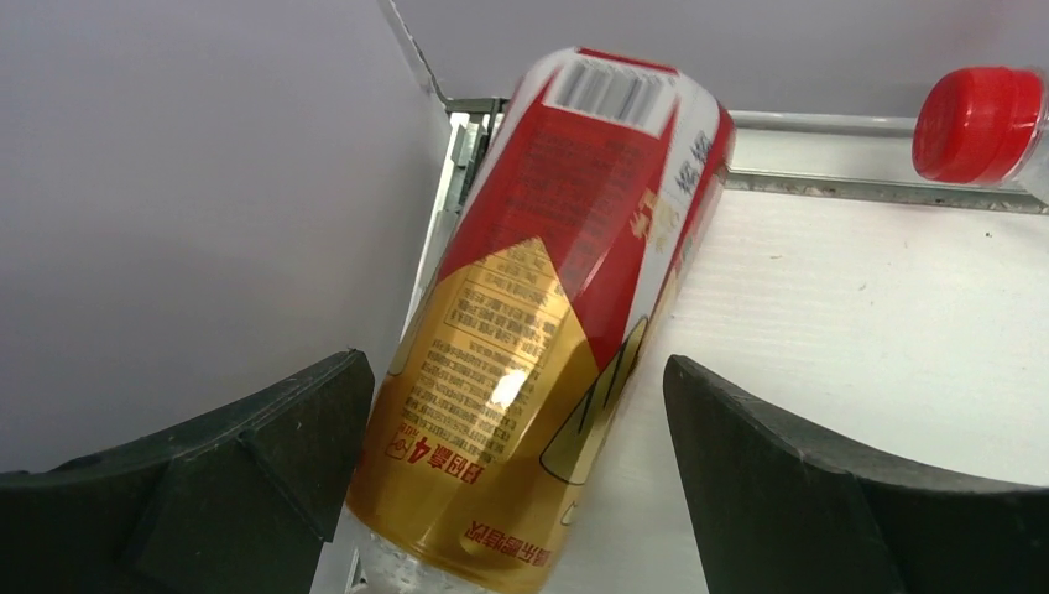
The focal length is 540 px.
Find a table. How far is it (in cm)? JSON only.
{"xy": [866, 359], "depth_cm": 17.6}
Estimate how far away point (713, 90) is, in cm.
20.3
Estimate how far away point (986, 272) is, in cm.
17.5
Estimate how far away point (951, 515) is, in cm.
4.6
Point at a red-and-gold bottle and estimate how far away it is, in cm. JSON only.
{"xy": [543, 284], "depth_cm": 13.2}
